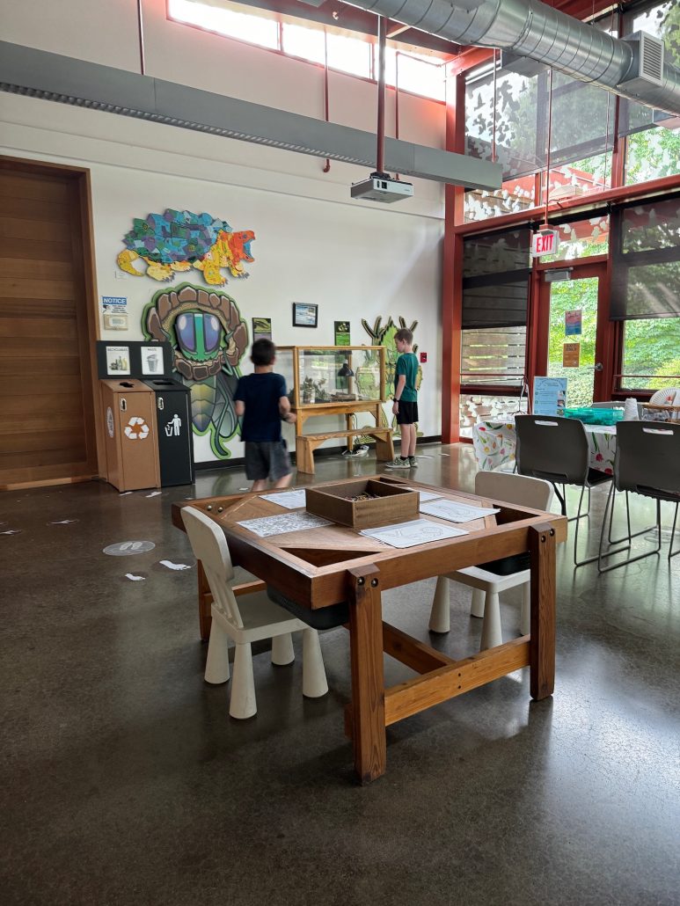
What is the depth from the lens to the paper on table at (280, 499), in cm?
261.7
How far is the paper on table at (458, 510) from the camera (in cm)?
236.7
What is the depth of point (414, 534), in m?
2.09
